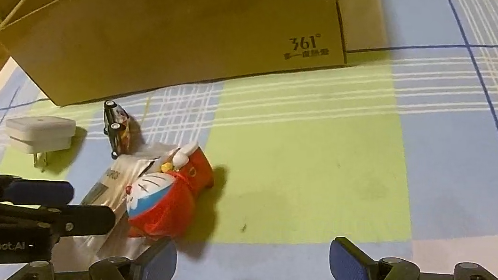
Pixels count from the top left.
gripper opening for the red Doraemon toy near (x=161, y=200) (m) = 0.039
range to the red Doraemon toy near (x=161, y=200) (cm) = 20.1
